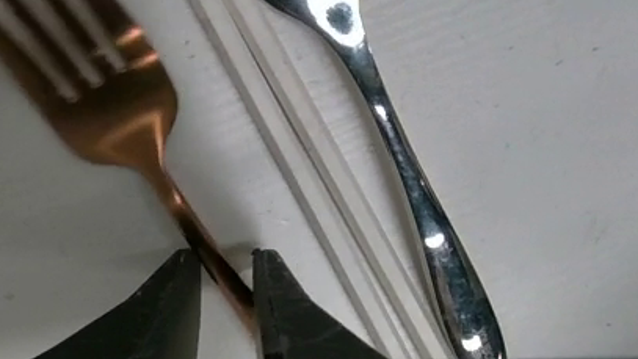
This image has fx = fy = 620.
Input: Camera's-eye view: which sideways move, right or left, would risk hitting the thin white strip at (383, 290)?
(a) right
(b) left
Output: (a)
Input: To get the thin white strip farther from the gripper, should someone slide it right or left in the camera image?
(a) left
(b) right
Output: (b)
